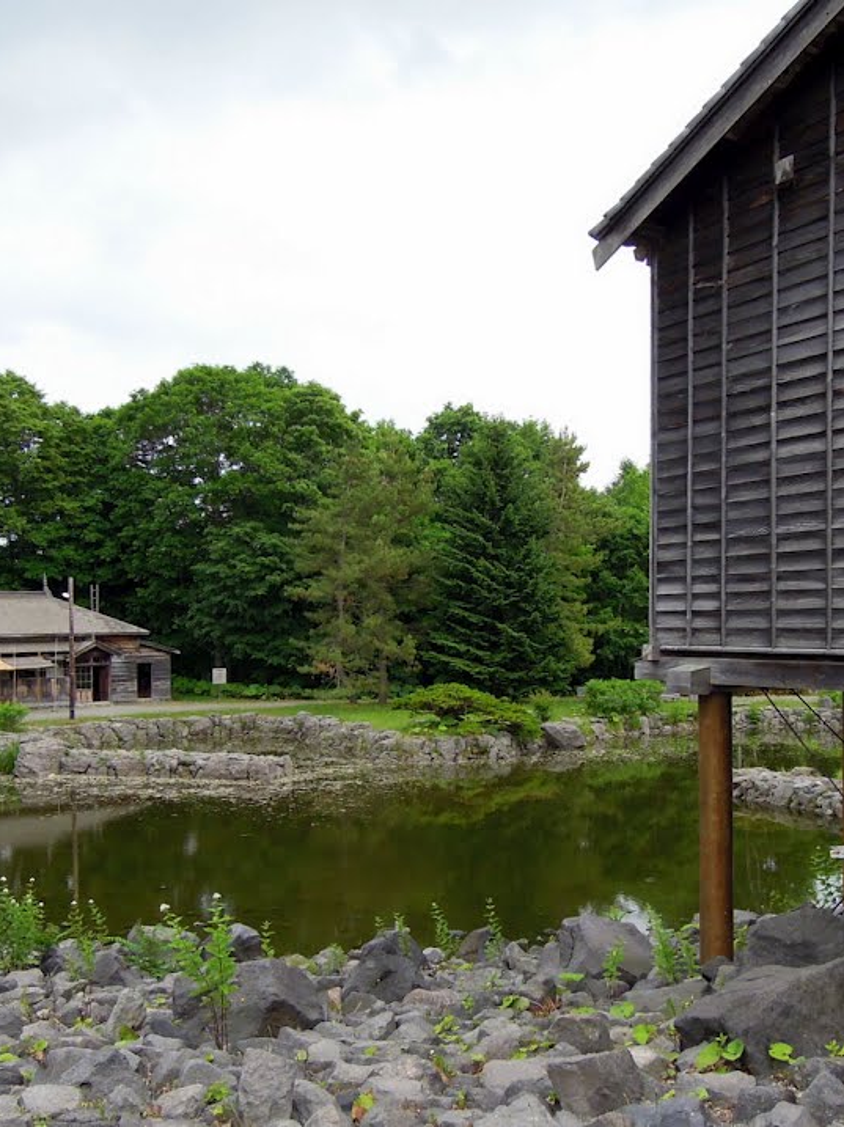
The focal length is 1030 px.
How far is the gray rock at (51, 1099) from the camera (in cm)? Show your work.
Edges: (20, 1101), (82, 1101)
Real size ≈ 35.8 cm
Size in pixels = 82 - 20 = 62 px
Depth = focal length × real size / size in pixels = 1030 × 35.8 / 62 = 594.7 cm
